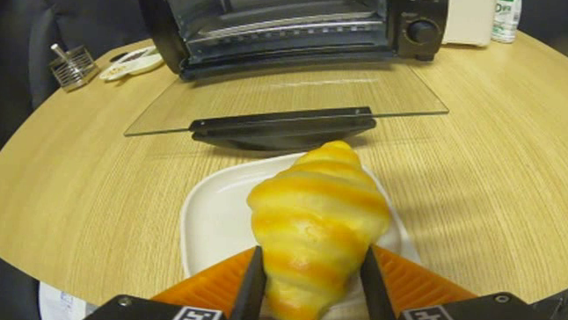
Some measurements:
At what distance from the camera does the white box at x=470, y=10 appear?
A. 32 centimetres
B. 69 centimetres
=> A
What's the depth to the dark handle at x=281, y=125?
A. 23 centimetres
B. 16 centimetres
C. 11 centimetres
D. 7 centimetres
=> A
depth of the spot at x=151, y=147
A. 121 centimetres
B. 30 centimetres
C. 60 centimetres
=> B
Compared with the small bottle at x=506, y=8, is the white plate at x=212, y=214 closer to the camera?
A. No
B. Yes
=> B
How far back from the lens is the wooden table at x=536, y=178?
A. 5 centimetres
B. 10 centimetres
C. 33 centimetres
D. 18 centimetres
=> D
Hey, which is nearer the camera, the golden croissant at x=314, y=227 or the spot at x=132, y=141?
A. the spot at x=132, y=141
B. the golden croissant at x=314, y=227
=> B
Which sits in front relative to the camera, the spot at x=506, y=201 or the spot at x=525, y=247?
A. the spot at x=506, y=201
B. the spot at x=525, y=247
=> B
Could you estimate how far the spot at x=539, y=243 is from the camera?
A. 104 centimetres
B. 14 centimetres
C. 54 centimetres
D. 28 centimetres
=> B
